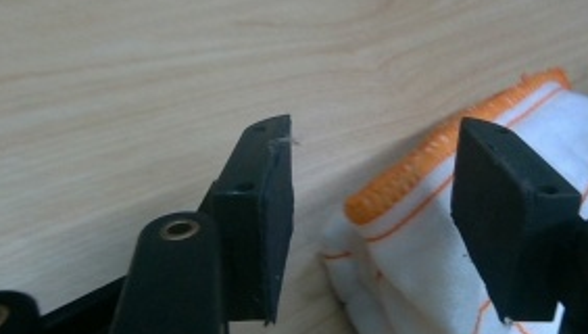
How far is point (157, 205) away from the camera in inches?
5.96

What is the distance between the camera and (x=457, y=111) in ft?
0.693

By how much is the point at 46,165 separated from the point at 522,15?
0.279 metres

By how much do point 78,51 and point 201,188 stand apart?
0.075 meters

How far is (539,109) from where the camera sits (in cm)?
16.3

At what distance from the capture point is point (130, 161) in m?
0.157

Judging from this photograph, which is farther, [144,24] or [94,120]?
[144,24]

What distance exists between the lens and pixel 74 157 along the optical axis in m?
0.154

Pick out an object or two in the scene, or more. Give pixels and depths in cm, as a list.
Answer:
- cloth (434, 287): 11.7 cm

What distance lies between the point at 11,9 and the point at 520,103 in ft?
0.656

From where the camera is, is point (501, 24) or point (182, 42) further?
point (501, 24)

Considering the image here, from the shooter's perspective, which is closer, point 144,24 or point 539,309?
point 539,309

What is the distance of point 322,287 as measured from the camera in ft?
0.490

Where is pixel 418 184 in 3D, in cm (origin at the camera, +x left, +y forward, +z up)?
(-3.5, 12.5, -0.5)

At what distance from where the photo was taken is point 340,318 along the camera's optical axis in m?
0.145

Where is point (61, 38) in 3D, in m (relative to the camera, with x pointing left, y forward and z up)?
(0.090, 0.179, 0.050)

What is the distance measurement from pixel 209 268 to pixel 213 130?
0.113 m

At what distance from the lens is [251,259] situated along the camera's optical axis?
0.257 ft
